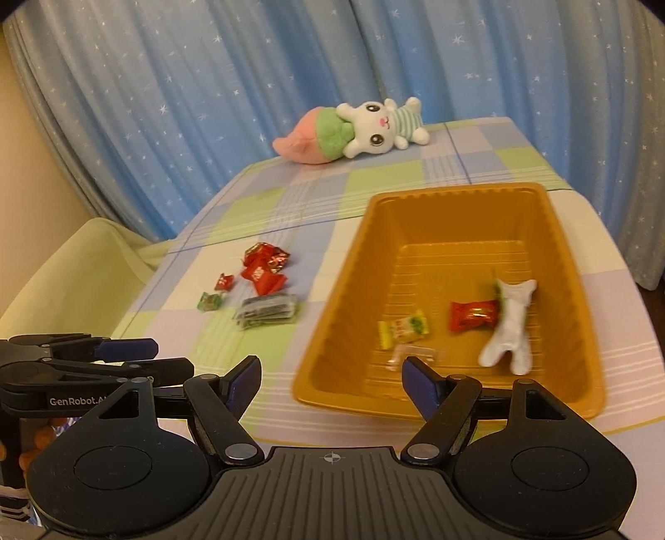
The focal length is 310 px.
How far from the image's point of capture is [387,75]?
0.678 meters

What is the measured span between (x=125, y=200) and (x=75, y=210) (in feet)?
1.219

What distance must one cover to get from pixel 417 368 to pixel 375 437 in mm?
149

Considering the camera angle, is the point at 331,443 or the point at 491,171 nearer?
the point at 331,443

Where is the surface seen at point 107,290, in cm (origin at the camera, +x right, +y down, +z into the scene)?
(-102.4, 1.3, 115.9)

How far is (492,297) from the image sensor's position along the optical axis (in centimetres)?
28.5

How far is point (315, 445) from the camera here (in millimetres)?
243

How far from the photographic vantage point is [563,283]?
0.648ft

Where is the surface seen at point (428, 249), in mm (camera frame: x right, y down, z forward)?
(119, -47, 368)

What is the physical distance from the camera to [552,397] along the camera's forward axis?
0.229 ft

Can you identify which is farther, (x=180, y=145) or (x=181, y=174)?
(x=181, y=174)

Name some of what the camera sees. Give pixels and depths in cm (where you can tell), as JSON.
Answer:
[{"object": "orange tray", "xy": [344, 291], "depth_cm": 27.6}, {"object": "red candy", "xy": [473, 314], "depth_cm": 25.9}, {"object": "yellow candy", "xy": [405, 328], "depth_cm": 28.3}, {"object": "clear wrapper", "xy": [413, 352]}, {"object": "white packet", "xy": [509, 328], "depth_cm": 22.7}, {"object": "dark clear pack", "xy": [266, 311]}]

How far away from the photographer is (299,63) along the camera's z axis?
0.746m

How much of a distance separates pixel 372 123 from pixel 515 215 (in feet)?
1.308

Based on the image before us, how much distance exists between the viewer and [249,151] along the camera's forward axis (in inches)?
37.60

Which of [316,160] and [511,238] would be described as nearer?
[511,238]

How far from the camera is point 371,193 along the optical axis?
51.4 centimetres

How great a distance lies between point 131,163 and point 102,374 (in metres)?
1.315
